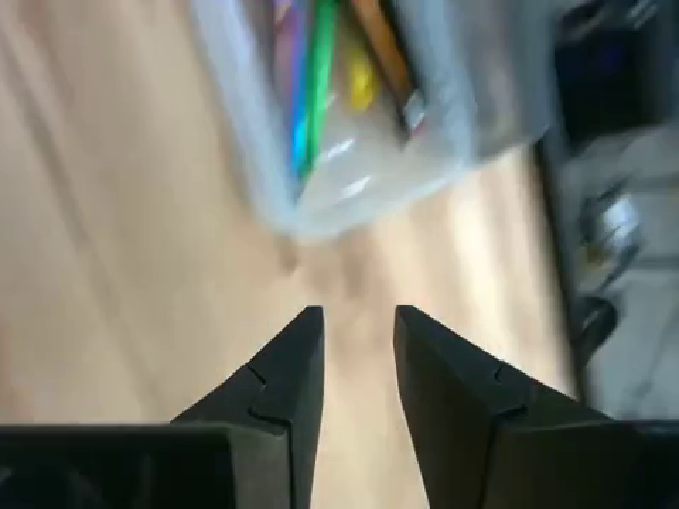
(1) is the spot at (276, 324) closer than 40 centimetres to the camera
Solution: yes
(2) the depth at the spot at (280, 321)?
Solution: 22 centimetres
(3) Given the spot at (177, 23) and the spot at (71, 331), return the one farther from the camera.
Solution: the spot at (177, 23)
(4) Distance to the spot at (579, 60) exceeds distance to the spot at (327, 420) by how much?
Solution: 208 centimetres
